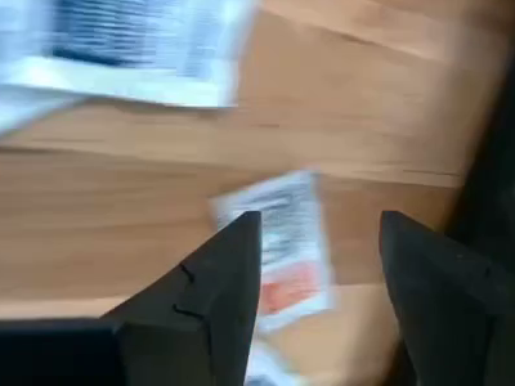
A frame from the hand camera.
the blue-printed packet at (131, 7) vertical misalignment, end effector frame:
0.054 m up
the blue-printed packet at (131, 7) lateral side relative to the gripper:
Left
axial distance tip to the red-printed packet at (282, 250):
0.030 m
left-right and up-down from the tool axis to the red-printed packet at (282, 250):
0.012 m to the left and 0.028 m down
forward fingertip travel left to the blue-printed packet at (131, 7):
0.011 m
